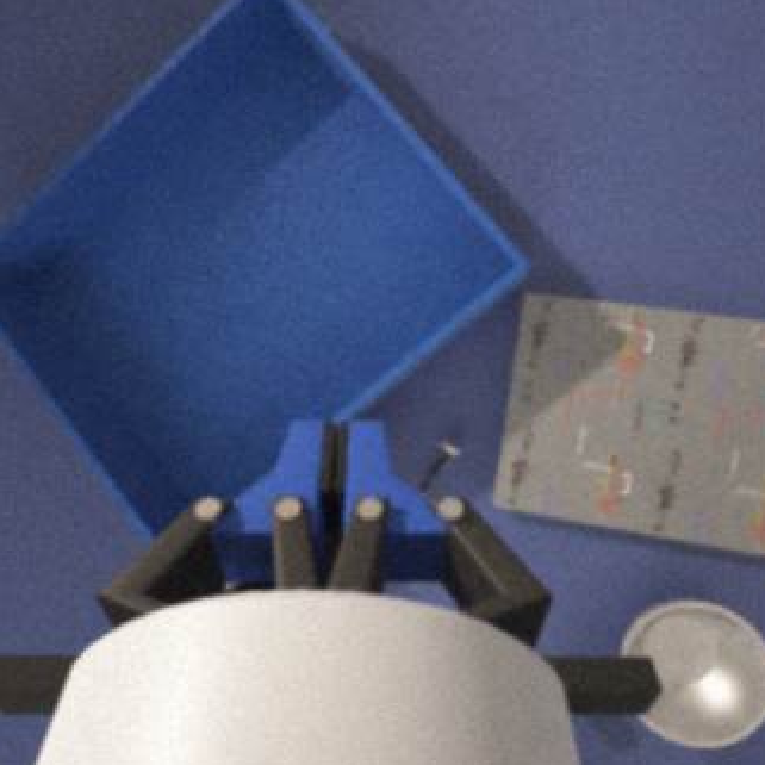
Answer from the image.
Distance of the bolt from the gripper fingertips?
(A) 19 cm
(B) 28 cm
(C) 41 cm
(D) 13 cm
(B) 28 cm
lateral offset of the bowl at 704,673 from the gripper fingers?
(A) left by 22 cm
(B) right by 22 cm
(B) right by 22 cm
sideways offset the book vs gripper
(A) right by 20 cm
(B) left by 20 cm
(A) right by 20 cm
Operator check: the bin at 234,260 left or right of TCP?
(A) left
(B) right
(A) left
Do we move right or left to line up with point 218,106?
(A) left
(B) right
(A) left
